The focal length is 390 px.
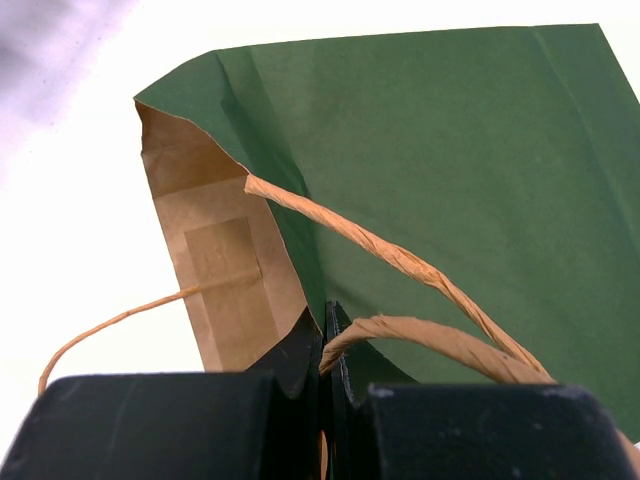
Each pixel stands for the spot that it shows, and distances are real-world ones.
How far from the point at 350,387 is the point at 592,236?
11.93 inches

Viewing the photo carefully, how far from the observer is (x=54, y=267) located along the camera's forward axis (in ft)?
1.062

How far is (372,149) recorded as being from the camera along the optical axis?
269 mm

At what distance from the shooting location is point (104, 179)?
33.6 cm

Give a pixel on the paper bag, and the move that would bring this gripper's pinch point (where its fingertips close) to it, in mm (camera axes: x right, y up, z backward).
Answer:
(450,150), offset (90, 87, -134)

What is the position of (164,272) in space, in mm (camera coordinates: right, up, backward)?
(-134, -21, -321)

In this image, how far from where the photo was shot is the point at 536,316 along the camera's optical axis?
0.278 metres

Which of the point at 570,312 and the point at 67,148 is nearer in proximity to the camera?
the point at 570,312

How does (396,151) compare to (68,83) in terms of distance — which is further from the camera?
(68,83)

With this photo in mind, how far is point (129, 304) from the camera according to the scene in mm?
317

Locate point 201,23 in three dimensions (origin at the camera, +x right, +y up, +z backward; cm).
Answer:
(-11.7, 20.6, -36.0)

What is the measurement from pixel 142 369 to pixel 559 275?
0.328 m

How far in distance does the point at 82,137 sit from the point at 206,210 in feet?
0.624

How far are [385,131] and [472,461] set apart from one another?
10.31 inches

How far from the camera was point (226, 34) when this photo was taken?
0.357 metres

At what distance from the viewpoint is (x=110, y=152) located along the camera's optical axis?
340mm

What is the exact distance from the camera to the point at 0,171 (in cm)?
33.9

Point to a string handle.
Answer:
(400, 262)

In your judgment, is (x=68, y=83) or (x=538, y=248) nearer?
(x=538, y=248)
